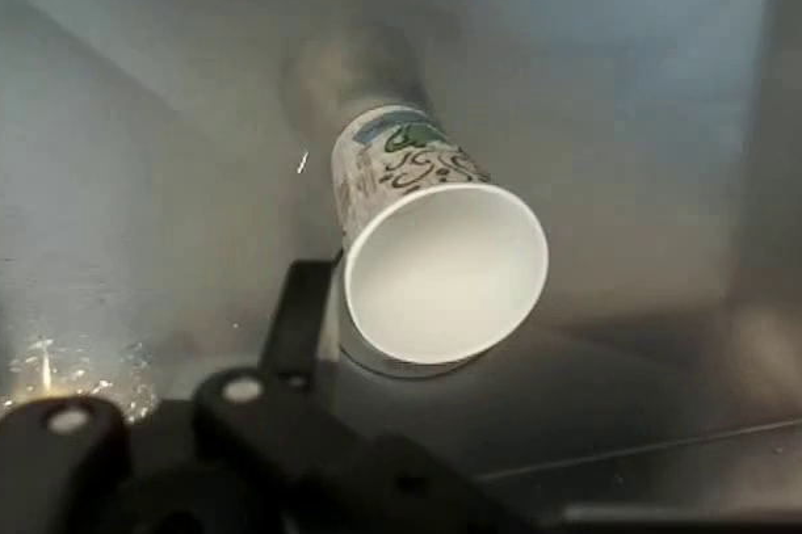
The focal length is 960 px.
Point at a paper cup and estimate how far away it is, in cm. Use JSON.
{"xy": [448, 251], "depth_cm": 40.8}
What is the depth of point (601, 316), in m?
0.579
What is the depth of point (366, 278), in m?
0.397
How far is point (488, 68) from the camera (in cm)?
48.8
